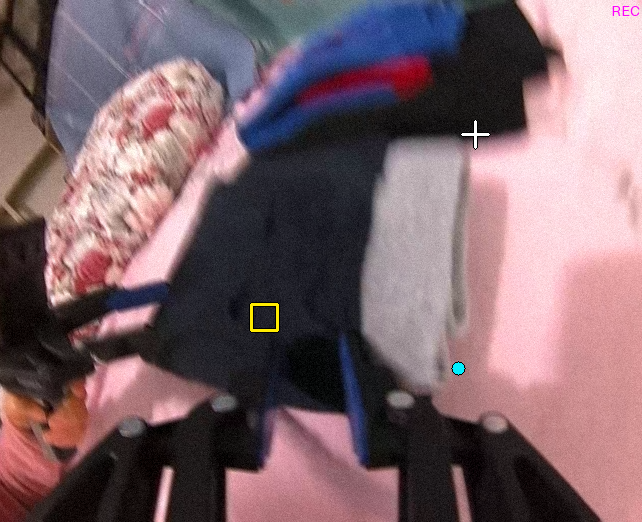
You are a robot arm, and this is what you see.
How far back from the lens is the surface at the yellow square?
166 mm
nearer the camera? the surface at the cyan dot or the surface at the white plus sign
the surface at the cyan dot
